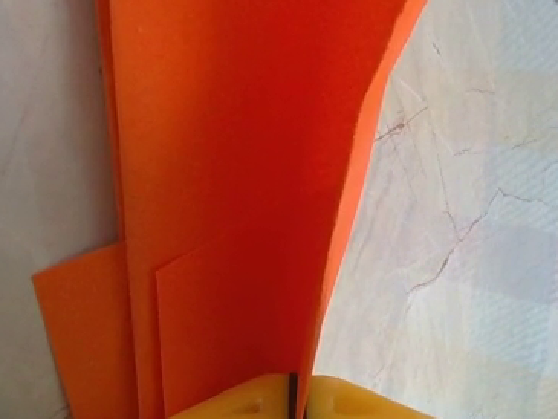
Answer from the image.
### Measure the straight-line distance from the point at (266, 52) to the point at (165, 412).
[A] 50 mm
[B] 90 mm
[A]

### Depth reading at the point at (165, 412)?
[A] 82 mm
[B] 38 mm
[A]

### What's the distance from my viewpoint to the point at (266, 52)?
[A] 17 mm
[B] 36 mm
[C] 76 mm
[C]

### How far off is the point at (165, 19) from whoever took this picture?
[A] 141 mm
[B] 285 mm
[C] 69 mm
[C]

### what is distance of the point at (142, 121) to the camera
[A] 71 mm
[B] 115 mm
[A]

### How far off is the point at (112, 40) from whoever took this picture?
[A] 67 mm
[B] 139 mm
[A]

